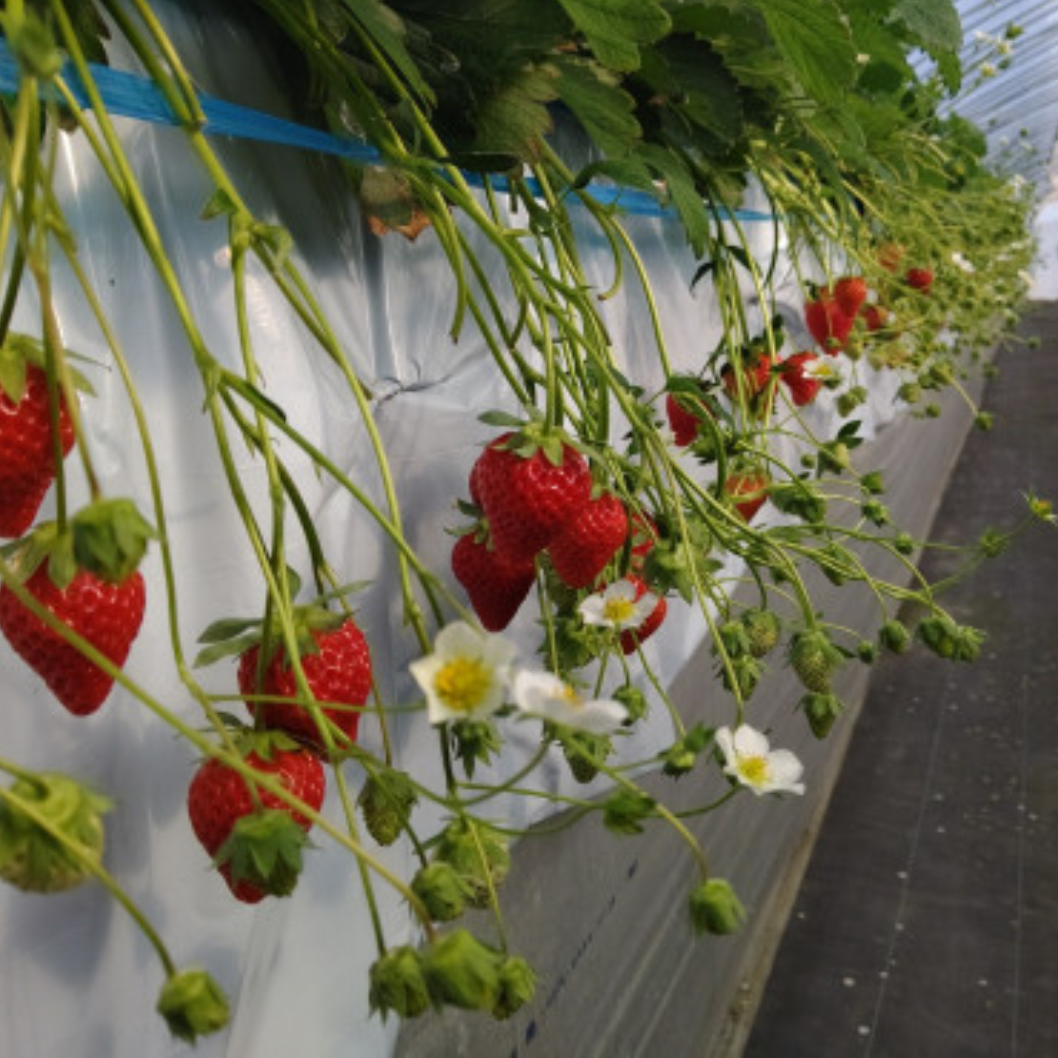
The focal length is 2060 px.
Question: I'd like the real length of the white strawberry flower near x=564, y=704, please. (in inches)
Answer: 1.0 inches

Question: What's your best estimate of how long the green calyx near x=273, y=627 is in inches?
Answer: 1.8 inches

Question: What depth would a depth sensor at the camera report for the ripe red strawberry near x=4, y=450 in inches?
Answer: 18.7 inches

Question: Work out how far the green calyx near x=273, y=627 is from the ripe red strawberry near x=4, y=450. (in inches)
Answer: 3.1 inches

